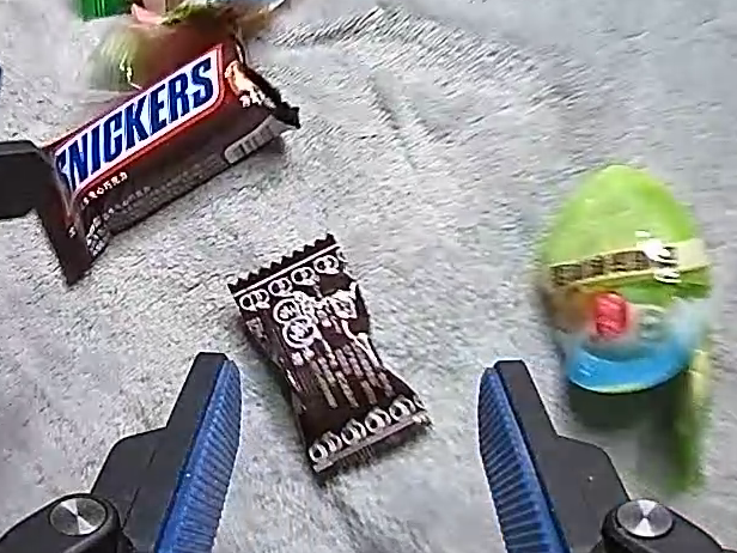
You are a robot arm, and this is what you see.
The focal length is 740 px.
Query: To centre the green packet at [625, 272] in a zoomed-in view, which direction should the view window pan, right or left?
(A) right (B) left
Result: A
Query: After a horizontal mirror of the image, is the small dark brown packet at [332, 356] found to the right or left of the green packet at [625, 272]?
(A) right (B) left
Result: A
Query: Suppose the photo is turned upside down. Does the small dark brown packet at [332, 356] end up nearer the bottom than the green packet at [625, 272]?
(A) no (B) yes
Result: A
